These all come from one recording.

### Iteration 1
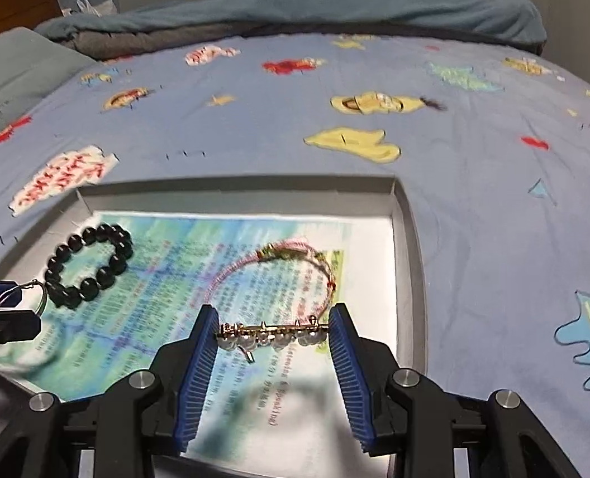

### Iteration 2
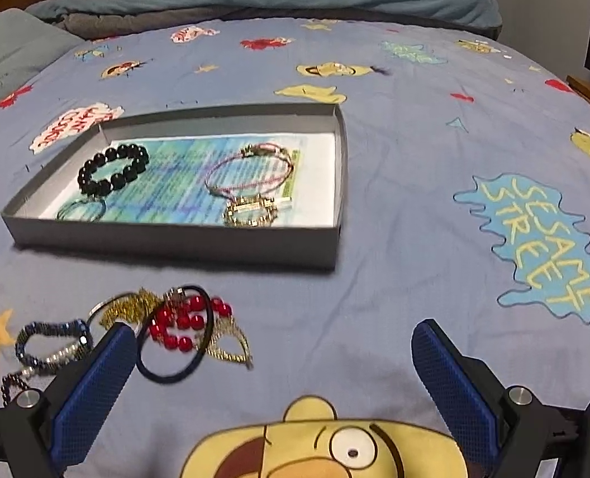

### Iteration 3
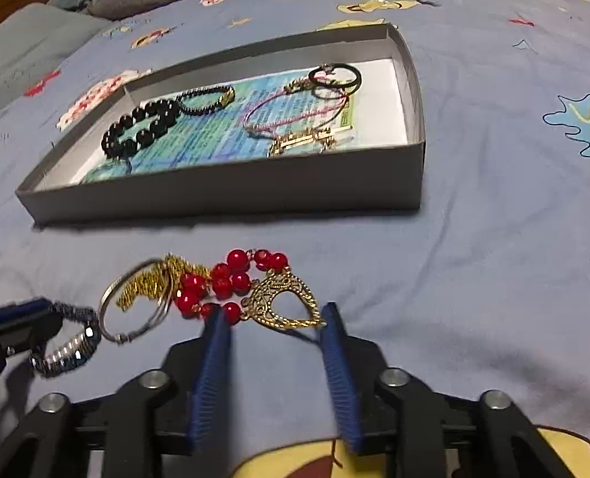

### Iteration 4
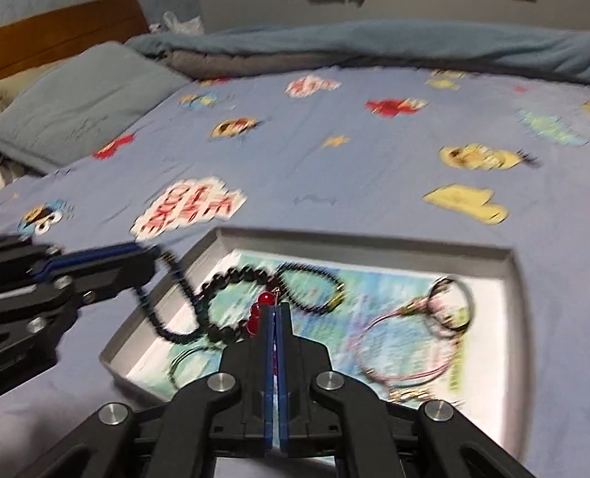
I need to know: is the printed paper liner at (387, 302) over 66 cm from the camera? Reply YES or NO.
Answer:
NO
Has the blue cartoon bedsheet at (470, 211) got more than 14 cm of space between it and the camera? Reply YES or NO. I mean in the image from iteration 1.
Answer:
YES
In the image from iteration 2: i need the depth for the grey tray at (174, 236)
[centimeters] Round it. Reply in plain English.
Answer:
I'd say 21 cm.
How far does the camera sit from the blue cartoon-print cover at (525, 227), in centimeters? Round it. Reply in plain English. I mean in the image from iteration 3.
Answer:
I'd estimate 13 cm.
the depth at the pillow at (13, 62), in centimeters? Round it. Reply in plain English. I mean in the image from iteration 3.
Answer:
65 cm, roughly.
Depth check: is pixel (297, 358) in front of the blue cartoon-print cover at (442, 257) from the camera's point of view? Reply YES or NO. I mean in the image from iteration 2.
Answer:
YES
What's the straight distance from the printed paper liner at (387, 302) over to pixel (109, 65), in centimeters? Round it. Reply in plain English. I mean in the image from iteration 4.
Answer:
Around 120 cm.
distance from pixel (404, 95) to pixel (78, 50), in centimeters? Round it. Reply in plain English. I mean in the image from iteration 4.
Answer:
Roughly 134 cm.
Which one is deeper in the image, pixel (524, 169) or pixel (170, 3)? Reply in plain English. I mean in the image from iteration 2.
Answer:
Pixel (170, 3) is further away.
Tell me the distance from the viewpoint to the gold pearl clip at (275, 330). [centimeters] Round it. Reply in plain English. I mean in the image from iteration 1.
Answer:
I'd say 13 cm.
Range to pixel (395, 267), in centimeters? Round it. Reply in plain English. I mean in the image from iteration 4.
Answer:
About 30 cm.
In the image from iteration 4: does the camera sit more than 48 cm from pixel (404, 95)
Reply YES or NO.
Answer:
YES
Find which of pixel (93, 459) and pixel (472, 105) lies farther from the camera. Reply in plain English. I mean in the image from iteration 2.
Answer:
That's pixel (472, 105).
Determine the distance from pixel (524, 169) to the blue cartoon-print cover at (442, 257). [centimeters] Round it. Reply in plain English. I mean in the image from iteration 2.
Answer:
Roughly 18 cm in a straight line.
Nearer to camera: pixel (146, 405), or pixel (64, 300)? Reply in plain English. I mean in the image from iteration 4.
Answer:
Pixel (64, 300) is closer to the camera.
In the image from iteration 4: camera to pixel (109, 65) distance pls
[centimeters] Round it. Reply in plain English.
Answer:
About 97 cm.
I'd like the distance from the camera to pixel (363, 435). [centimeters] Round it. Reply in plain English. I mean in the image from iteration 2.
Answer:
Depth: 14 cm.
